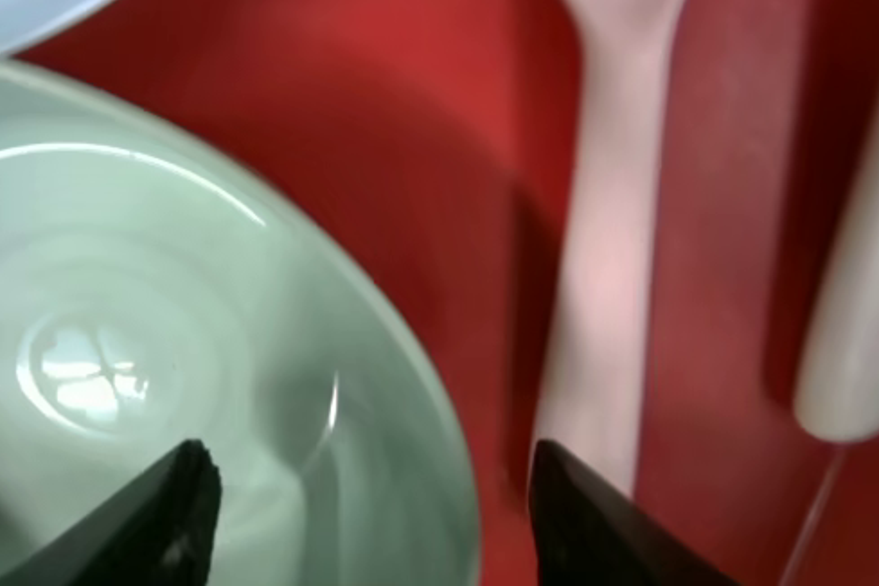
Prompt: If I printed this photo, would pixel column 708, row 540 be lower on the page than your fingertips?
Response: Yes.

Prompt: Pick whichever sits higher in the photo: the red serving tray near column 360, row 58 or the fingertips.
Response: In the photo, the red serving tray near column 360, row 58 appears higher than the fingertips.

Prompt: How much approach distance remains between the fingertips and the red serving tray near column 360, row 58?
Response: Around 26 millimetres forward.

